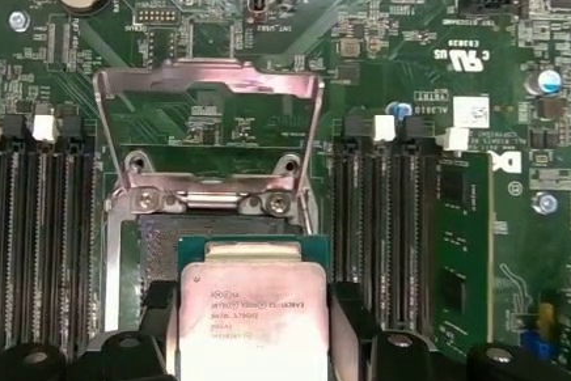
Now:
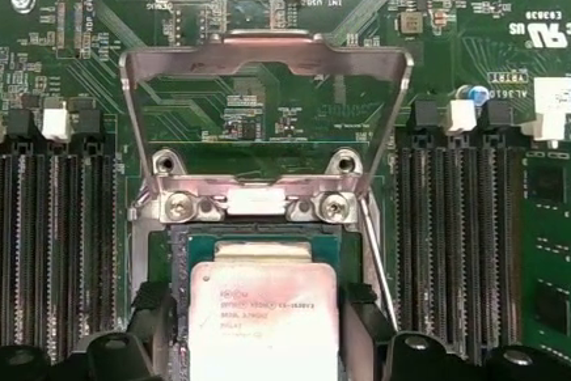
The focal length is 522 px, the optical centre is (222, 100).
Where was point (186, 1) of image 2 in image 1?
[159, 25]
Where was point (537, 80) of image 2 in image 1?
[456, 99]
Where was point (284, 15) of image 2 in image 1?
[242, 38]
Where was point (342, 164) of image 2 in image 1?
[288, 167]
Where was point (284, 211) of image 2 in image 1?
[236, 205]
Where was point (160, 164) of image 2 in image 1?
[133, 163]
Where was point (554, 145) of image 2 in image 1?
[459, 155]
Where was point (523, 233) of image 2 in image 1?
[434, 228]
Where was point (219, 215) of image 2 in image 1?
[181, 207]
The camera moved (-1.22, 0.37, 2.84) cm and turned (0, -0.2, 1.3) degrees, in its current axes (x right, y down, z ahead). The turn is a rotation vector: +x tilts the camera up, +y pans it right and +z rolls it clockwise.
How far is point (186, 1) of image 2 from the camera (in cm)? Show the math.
Match in image 1: (159, 25)
Lens distortion: small
With the camera's turn undone = (159, 25) rotated by (0, 0.2, -1.3) degrees = (159, 26)
Disparity in x = 159 - 186 = -27 px
Pixels from centre = 159 - 222 = -63 px
Depth = (focal length · move right - pixels from centre · move ahead) / disparity = (522 · (-1.22) - (-63) · 2.84) / (-27) = (-636.84 - (-178.92)) / (-27) = -457.92 / (-27) = 17.0 cm
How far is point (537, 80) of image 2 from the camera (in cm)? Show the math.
Match in image 1: (456, 99)
Lens distortion: small
With the camera's turn undone = (456, 99) rotated by (0, 0.2, -1.3) degrees = (458, 94)
Disparity in x = 458 - 537 = -79 px
Pixels from centre = 458 - 222 = 236 px
Depth = (focal length · move right - pixels from centre · move ahead) / disparity = (522 · (-1.22) - 236 · 2.84) / (-79) = (-636.84 - 670.24) / (-79) = -1307.08 / (-79) = 16.5 cm
